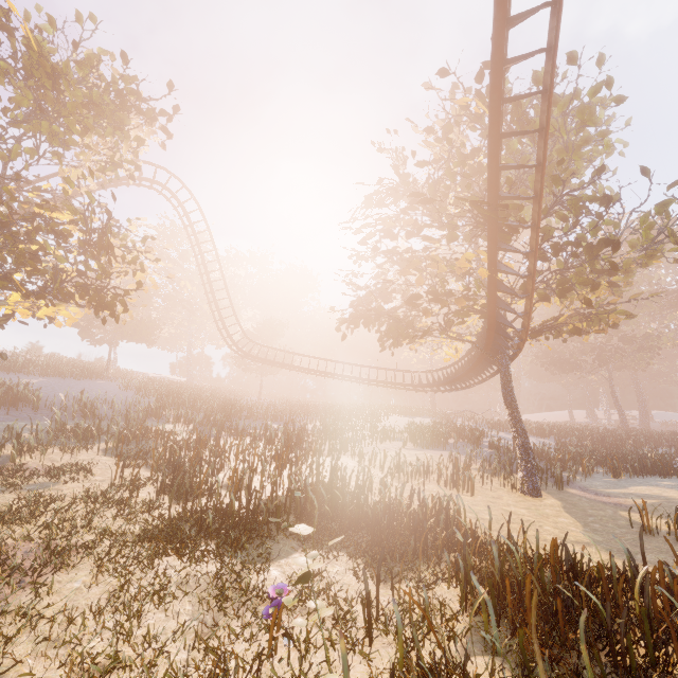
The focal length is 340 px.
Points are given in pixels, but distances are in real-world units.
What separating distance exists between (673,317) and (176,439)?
68.5 m

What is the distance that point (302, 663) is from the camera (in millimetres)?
4969

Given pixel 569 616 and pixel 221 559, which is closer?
pixel 569 616

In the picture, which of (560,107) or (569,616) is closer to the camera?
(569,616)

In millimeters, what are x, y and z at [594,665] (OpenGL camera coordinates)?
(3650, -4662, -4836)

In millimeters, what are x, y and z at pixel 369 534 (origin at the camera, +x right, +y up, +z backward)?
(882, -5712, -9906)

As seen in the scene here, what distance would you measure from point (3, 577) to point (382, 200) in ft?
61.0

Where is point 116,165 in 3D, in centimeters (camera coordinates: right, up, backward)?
(-957, 743, -1455)

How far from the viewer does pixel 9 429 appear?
14078 mm

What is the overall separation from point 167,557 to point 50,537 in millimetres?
2463

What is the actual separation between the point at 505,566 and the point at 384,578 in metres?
3.36

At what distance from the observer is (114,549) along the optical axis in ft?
25.3

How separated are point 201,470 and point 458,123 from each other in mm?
17037

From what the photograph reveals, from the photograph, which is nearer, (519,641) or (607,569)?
(519,641)

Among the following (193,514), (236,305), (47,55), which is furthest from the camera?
(236,305)

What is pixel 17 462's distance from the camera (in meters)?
12.5

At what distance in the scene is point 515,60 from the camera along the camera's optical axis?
30.6 feet

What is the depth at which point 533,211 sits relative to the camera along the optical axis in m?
11.0

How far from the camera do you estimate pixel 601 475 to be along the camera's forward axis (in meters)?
21.2

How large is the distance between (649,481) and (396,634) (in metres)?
21.6

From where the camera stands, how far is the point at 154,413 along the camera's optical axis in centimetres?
2261

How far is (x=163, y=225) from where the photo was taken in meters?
52.8

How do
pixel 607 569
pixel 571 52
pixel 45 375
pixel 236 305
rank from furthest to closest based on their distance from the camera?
pixel 236 305 > pixel 45 375 > pixel 571 52 > pixel 607 569
